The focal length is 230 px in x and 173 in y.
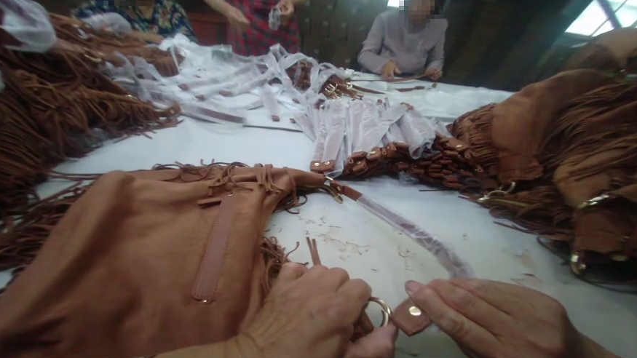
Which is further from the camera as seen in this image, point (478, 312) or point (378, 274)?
point (378, 274)

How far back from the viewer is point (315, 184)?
37.8cm

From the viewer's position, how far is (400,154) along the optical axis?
0.45 m

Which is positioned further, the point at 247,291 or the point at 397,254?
the point at 397,254

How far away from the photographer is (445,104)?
95.9 cm

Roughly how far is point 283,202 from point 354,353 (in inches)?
9.72

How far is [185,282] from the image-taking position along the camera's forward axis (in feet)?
0.62

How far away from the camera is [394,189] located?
1.450 feet

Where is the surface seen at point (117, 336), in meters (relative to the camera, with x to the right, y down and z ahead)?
(-0.152, 0.158, 0.153)

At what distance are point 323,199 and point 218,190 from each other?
16.5 centimetres

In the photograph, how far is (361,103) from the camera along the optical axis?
629 mm

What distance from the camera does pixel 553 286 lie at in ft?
0.94

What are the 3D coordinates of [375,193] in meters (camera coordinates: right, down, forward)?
(0.103, 0.037, 0.422)

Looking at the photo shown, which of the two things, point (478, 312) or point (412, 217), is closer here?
point (478, 312)

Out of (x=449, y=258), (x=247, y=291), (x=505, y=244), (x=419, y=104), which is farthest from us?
(x=419, y=104)

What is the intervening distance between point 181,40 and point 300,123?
750 mm

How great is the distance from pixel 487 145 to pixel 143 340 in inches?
23.75

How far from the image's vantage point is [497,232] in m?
0.37

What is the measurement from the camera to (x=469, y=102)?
39.99 inches

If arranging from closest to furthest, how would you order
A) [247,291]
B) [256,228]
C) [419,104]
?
1. [247,291]
2. [256,228]
3. [419,104]

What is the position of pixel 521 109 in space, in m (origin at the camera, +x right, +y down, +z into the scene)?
(0.360, -0.162, 0.440)

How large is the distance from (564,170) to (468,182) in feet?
0.41

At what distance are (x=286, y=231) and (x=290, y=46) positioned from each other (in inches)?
62.88
